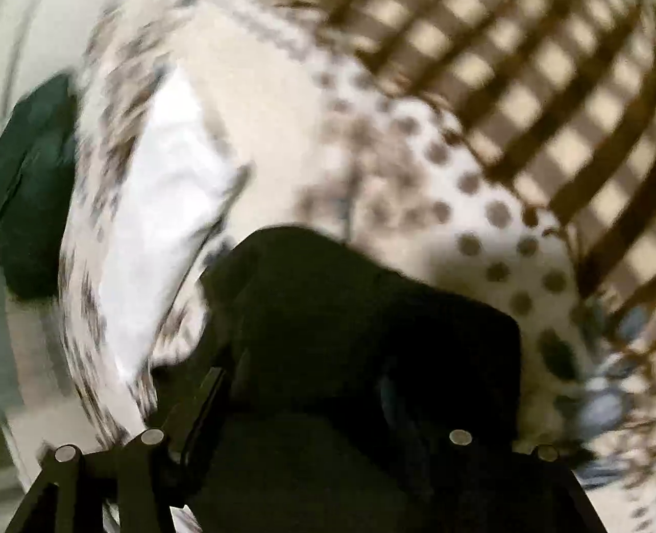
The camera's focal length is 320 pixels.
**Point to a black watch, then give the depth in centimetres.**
I don't see a black watch.

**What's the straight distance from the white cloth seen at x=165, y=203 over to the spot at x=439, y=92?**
About 24.2cm apart.

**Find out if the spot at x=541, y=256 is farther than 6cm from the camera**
yes

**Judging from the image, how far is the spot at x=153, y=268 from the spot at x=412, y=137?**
They're about 27.3cm apart.

